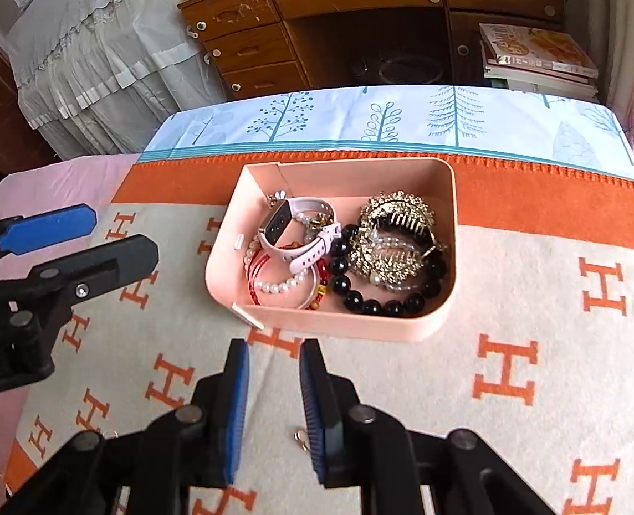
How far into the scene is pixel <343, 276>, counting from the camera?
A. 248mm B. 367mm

A

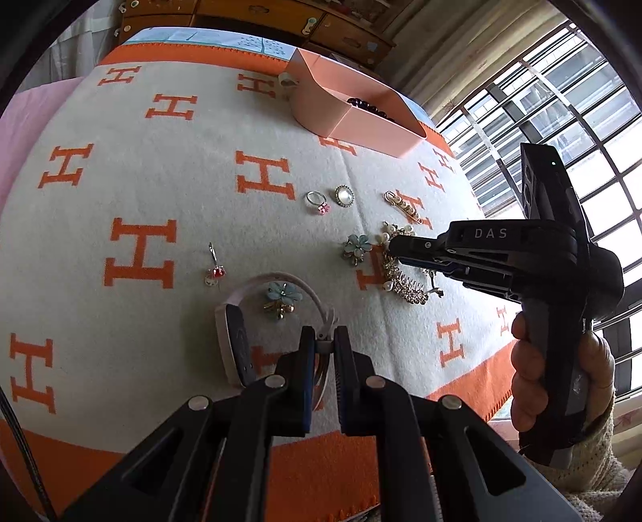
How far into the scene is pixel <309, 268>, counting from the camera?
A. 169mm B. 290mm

A

